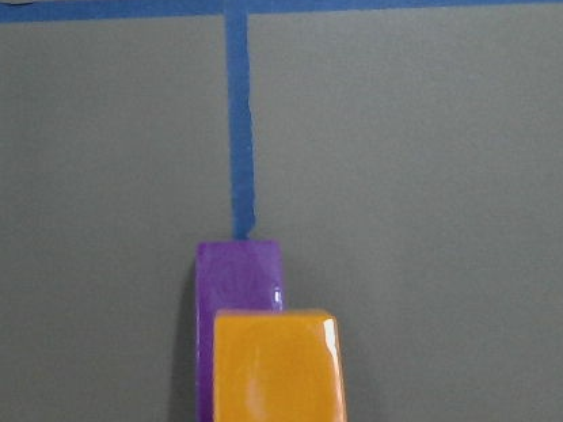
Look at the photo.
What's the distance to the orange brick at [280, 402] from the camera position? Roughly is fine. Answer: 0.15 metres
How far from the camera would you say point [48, 384] is? Roughly is fine. Answer: 0.24 metres
How far off is point [44, 11] from whoever took this picture? Roughly is fine. Answer: 0.27 metres
Is point [307, 248] less than 0.58 metres out from the lens? Answer: yes
what is distance of point [213, 63] to the camera
Roughly is fine. Answer: 0.27 metres
I need to know if point [37, 59] is closer than 0.4 metres to the camera. Answer: yes
Looking at this photo, what's the depth of point [508, 204]? Roughly is fine. Answer: 0.27 metres
